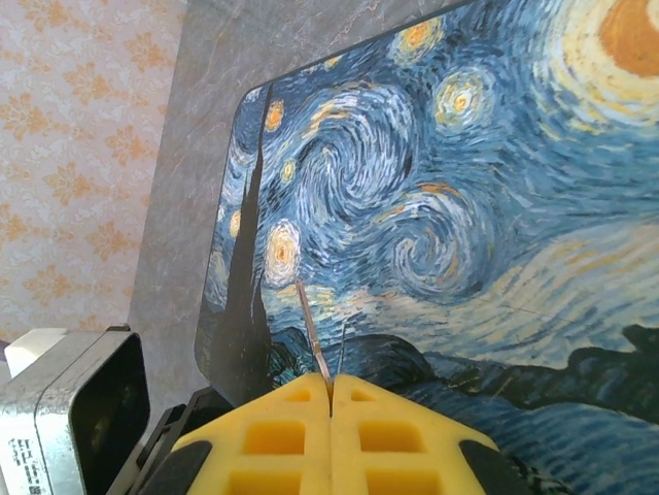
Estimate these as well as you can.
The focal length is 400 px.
### please estimate depth for the spot at pixel x=569, y=334
Tell me briefly.
The spot at pixel x=569, y=334 sits 6.7 centimetres from the camera.

### Please tell me the depth of the key at x=311, y=328 as seen from the camera. Use a full sentence.
The range from the camera to the key at x=311, y=328 is 12.0 centimetres.

### How far do you reckon the key at x=311, y=328 is from the spot at pixel x=168, y=178? Use a full sentence.
The vector from the key at x=311, y=328 to the spot at pixel x=168, y=178 has a length of 45.4 centimetres.

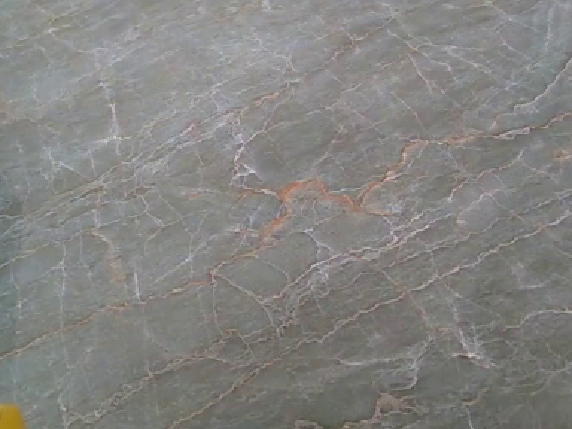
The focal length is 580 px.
### please estimate depth for the spot at pixel x=502, y=103
Tell me briefly.
The spot at pixel x=502, y=103 sits 21.9 centimetres from the camera.

### Please tell me the depth of the spot at pixel x=40, y=396 as seen from the camera. Use a full sentence.
The range from the camera to the spot at pixel x=40, y=396 is 17.3 centimetres.

### How far do you reckon the spot at pixel x=21, y=343 is from the spot at pixel x=437, y=386? Use a full sentence.
The vector from the spot at pixel x=21, y=343 to the spot at pixel x=437, y=386 has a length of 12.7 centimetres.

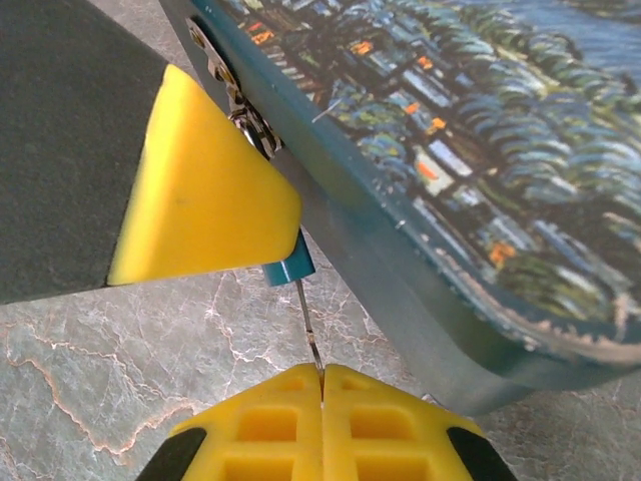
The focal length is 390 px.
### please estimate depth for the spot at pixel x=236, y=249
Tell me briefly.
The spot at pixel x=236, y=249 sits 7.2 centimetres from the camera.

### Please tell me the depth of the spot at pixel x=327, y=432 as seen from the camera. Use a full sentence.
The range from the camera to the spot at pixel x=327, y=432 is 6.3 centimetres.

### How far do you reckon the spot at pixel x=327, y=432 is from the spot at pixel x=236, y=249? Use a full sentence.
The vector from the spot at pixel x=327, y=432 to the spot at pixel x=236, y=249 has a length of 3.5 centimetres.

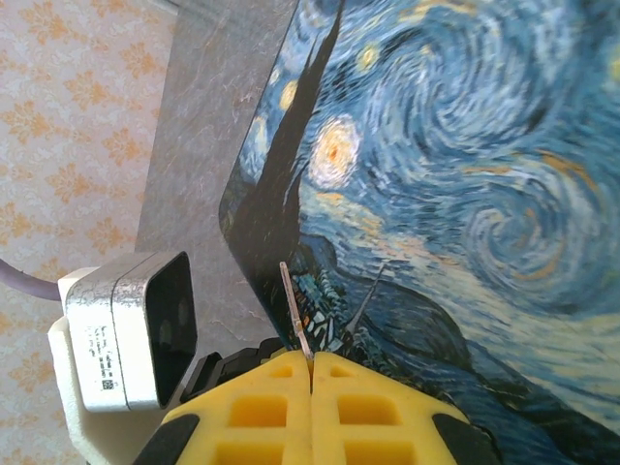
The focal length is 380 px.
### please estimate depth for the spot at pixel x=373, y=292
Tell me briefly.
The spot at pixel x=373, y=292 sits 9.6 centimetres from the camera.

### Please tell me the depth of the thin key at x=294, y=308 as seen from the camera. Use a full sentence.
The range from the camera to the thin key at x=294, y=308 is 12.1 centimetres.

### How far do you reckon the spot at pixel x=242, y=207 is from the thin key at x=294, y=308? Use a full sentence.
The vector from the spot at pixel x=242, y=207 to the thin key at x=294, y=308 has a length of 5.7 centimetres.

